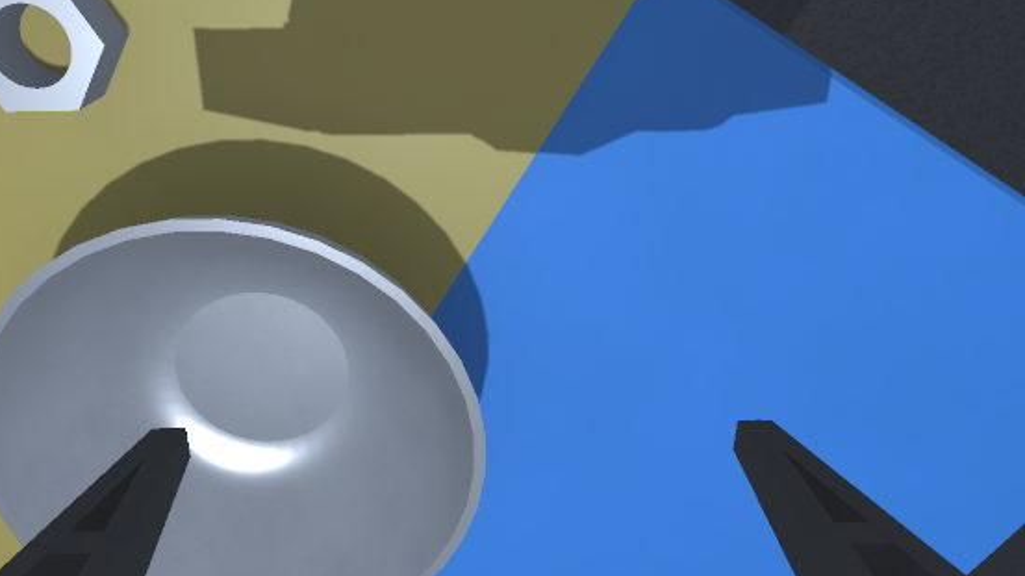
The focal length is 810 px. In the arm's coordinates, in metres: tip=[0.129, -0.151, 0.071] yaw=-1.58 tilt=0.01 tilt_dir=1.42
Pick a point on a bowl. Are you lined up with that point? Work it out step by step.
Bowl: pixel (267, 406)
Spot straight below the gripper: (451, 172)
Error right in the picture: about -0.057 m
Error up in the picture: about -0.075 m
Picture right, in the arm's axes = (cos(yaw), sin(yaw)) = (cos(-1.58), sin(-1.58)) = (-0.009, -1.000)
Picture up, in the arm's axes = (-sin(yaw), cos(yaw)) = (1.000, -0.009)
Move = error right * picture right + error up * picture up = -0.057 * (-0.009, -1.000) + (-0.075) * (1.000, -0.009) = (-0.074, 0.058) m
Target = tip + move = (0.129, -0.151) + (-0.074, 0.058) = (0.055, -0.093) m
Distance to move = sqrt((-0.074)^2 + 0.058^2) = 0.094 m
Lined up (within 0.02 m)? 0.094 >= 0.02, so no
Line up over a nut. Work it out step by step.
Nut: pixel (6, 49)
Spot straight below the gripper: (451, 172)
Error right in the picture: about -0.113 m
Error up in the picture: about 0.037 m
Picture right, in the arm's axes = (cos(yaw), sin(yaw)) = (cos(-1.58), sin(-1.58)) = (-0.009, -1.000)
Picture up, in the arm's axes = (-sin(yaw), cos(yaw)) = (1.000, -0.009)
Move = error right * picture right + error up * picture up = -0.113 * (-0.009, -1.000) + 0.037 * (1.000, -0.009) = (0.038, 0.113) m
Target = tip + move = (0.129, -0.151) + (0.038, 0.113) = (0.167, -0.038) m
Distance to move = sqrt(0.038^2 + 0.113^2) = 0.119 m
Lined up before the move (within 0.02 m)? 0.119 >= 0.02, so no
